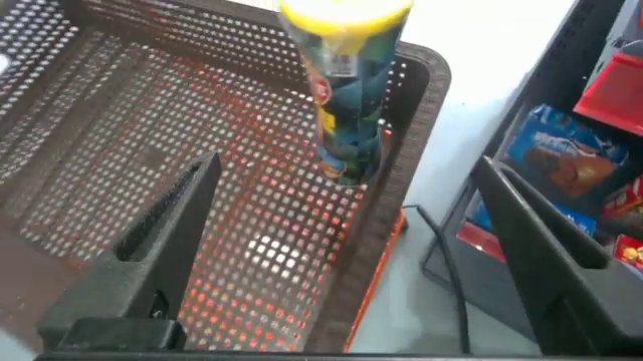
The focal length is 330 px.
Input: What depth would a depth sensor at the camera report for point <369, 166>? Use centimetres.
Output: about 28.2 centimeters
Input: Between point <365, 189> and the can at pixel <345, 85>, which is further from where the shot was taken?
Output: point <365, 189>
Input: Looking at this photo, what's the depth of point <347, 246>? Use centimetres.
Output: about 31.7 centimeters
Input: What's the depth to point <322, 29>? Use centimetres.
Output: about 13.9 centimeters
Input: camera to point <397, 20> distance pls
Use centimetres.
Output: about 13.9 centimeters
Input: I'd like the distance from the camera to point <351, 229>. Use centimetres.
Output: about 32.0 centimeters
